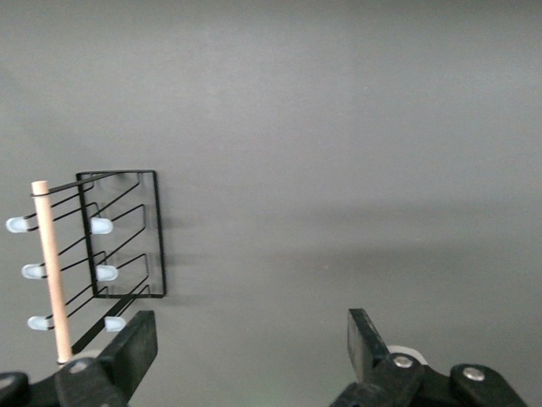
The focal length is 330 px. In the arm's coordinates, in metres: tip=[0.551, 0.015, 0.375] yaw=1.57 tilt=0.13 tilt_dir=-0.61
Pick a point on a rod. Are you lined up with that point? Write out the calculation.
Rod: at (40, 188)
Spot straight below the gripper: (283, 201)
Offset right in the image ≈ -0.270 m
Offset up in the image ≈ 0.049 m
Image right, in the arm's axes = (cos(yaw), sin(yaw)) = (cos(1.57), sin(1.57)) = (0.001, 1.000)
Image up, in the arm's axes = (-sin(yaw), cos(yaw)) = (-1.000, 0.001)
Move = offset right · image right + offset up · image up = -0.270 · (0.001, 1.000) + 0.049 · (-1.000, 0.001) = (-0.049, -0.270) m
Target = tip + move = (0.551, 0.015) + (-0.049, -0.270) = (0.502, -0.255) m
Distance to move = √((-0.049)² + (-0.270)²) = 0.274 m
Lined up (within 0.02 m)? 0.274 ≥ 0.02, so no
